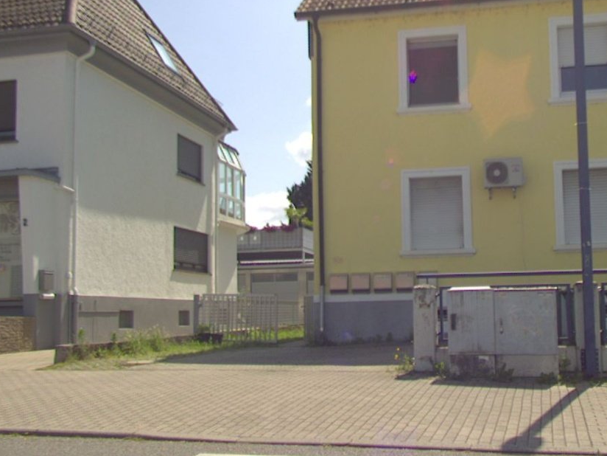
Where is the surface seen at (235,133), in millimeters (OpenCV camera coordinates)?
(-2436, -3345, 27244)

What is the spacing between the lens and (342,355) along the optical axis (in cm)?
1324

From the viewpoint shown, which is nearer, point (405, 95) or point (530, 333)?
point (530, 333)

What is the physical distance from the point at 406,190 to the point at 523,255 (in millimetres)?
2815

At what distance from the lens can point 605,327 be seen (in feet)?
30.4

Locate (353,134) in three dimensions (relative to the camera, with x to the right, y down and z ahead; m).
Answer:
(1.12, -1.99, 16.16)

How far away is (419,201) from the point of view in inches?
622

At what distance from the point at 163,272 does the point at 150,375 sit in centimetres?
1221

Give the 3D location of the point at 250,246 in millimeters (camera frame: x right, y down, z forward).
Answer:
(-2832, 1002, 41081)

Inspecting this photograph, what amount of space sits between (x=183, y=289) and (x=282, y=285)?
17.0 m

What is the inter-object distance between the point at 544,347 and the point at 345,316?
23.0ft

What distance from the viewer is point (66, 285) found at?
1791 centimetres

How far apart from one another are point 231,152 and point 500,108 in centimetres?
1524

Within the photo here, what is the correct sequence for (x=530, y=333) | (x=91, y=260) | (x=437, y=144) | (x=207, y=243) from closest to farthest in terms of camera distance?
(x=530, y=333) → (x=437, y=144) → (x=91, y=260) → (x=207, y=243)

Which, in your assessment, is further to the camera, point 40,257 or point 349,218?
point 40,257

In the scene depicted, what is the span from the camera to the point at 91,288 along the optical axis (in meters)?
19.0

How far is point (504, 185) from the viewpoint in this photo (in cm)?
1470

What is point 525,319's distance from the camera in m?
9.18

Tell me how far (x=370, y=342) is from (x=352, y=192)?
124 inches

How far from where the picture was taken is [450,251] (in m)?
15.3

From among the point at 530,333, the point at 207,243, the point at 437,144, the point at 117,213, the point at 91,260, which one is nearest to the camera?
the point at 530,333

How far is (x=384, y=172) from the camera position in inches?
625

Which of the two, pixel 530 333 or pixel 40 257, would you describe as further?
pixel 40 257
